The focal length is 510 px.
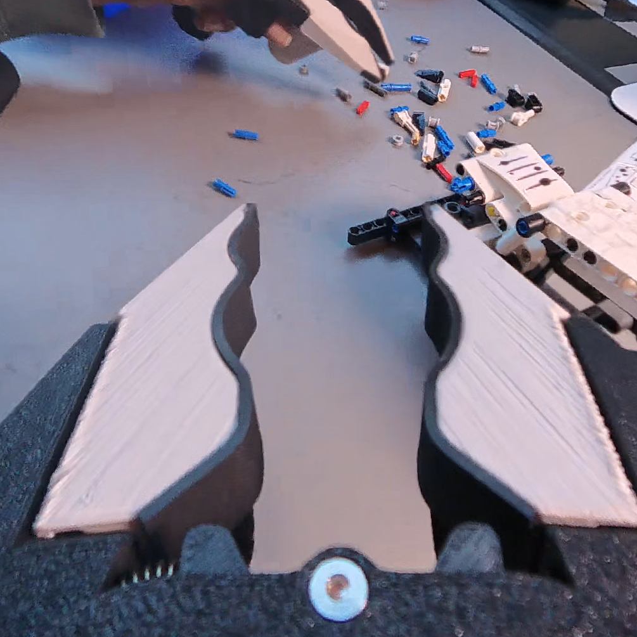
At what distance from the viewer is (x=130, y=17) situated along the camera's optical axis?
43.0 centimetres

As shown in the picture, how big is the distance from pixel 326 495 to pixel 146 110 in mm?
285

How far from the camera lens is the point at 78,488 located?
0.070 m

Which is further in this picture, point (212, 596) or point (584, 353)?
point (584, 353)

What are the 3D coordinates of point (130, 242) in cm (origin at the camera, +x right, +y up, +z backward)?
(-10.0, 4.3, -27.5)

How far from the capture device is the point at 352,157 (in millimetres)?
328

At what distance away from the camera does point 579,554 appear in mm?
61

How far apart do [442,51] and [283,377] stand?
349 mm

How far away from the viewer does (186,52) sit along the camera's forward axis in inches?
15.73

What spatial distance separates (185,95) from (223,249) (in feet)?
0.982

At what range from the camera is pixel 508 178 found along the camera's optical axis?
205mm

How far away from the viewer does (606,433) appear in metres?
0.073

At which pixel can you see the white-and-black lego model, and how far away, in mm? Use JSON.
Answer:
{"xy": [618, 265], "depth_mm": 164}

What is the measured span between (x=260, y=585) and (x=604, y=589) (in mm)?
37

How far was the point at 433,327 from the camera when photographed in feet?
0.359

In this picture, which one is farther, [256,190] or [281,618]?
[256,190]

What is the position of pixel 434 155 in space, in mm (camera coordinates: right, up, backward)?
(79, 112, -331)
